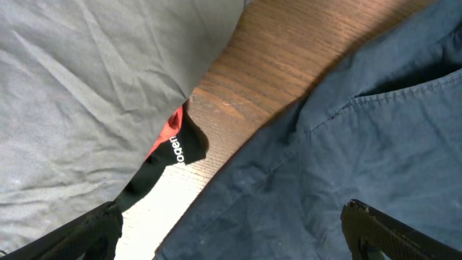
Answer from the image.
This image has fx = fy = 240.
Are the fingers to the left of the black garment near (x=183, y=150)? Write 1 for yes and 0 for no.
0
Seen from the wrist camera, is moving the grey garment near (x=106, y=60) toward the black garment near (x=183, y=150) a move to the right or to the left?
Right
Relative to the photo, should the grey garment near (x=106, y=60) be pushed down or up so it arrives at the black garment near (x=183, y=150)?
Down
